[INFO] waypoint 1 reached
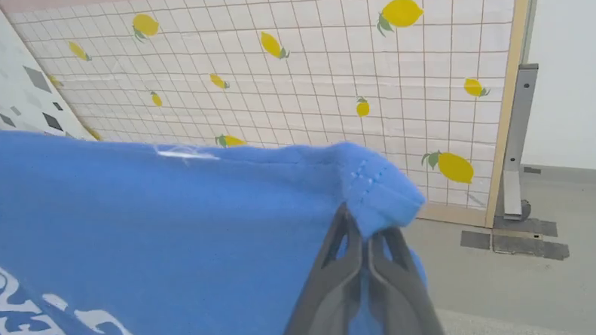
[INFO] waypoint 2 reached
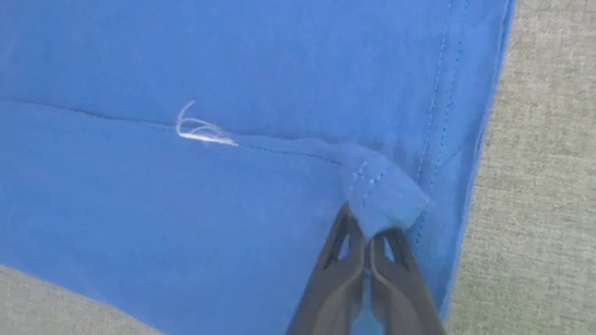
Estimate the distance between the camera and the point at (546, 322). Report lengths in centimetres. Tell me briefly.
10.1 cm or so.

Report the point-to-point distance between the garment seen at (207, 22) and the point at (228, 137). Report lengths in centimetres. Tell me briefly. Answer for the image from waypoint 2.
4.5 cm or so.

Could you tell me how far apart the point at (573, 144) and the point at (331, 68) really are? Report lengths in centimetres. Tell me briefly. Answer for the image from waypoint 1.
I get 63.4 cm.

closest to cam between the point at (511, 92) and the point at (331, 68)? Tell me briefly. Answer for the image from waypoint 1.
The point at (511, 92), I think.

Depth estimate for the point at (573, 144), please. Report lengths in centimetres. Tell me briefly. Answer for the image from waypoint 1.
Its depth is about 83.8 cm.

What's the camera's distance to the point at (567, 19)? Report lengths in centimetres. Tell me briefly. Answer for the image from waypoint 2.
10.0 cm, roughly.

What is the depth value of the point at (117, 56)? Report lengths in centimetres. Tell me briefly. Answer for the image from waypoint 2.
Looks like 16.7 cm.

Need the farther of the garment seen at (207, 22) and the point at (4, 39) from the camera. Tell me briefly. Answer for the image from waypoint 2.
The point at (4, 39).

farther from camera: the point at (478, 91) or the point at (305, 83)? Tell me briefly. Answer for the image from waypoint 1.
the point at (305, 83)

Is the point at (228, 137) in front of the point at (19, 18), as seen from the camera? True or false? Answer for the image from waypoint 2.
true

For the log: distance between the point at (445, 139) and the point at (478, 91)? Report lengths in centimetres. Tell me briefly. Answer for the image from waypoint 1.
It's about 13.5 cm.

